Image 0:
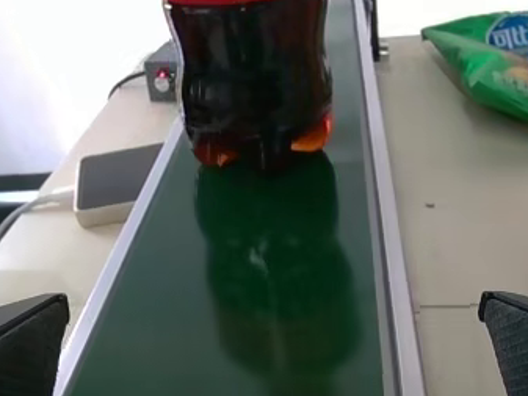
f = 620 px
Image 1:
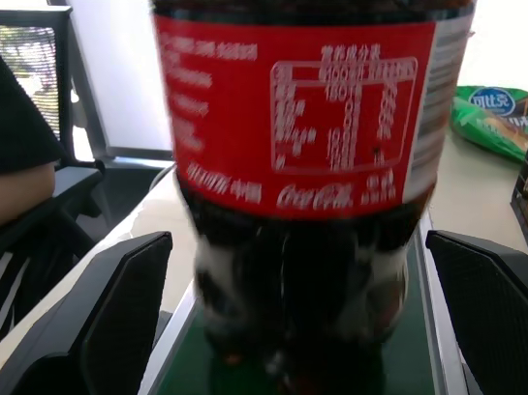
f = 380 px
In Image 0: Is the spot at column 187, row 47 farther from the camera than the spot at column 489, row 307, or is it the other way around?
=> spot at column 187, row 47
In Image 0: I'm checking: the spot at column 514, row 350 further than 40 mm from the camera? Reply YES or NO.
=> YES.
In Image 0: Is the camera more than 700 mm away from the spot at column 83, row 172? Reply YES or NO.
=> NO.
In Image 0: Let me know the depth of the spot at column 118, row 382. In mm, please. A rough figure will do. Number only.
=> 155
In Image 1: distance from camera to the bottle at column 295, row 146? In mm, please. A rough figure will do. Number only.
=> 66
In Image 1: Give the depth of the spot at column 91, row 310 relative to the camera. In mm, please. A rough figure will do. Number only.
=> 61
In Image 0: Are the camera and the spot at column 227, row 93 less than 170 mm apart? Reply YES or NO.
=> NO.
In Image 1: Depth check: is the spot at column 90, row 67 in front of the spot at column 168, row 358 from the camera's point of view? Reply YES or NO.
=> NO.
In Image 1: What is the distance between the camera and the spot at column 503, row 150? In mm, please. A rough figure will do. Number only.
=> 367
